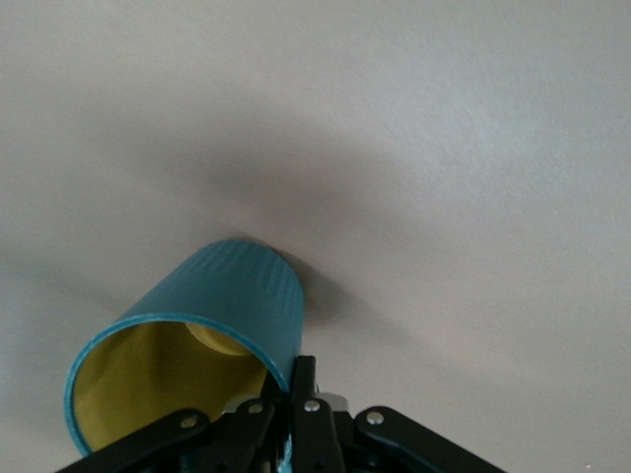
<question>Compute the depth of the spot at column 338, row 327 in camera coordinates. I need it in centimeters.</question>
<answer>22.1 centimeters</answer>
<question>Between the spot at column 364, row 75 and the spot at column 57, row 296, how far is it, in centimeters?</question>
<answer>22.2 centimeters</answer>
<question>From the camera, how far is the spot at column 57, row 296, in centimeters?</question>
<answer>23.4 centimeters</answer>
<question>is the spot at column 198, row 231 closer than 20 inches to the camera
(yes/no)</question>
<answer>Yes</answer>
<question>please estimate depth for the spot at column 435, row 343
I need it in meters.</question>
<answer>0.217 meters</answer>
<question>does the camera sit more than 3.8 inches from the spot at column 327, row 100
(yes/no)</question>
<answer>Yes</answer>
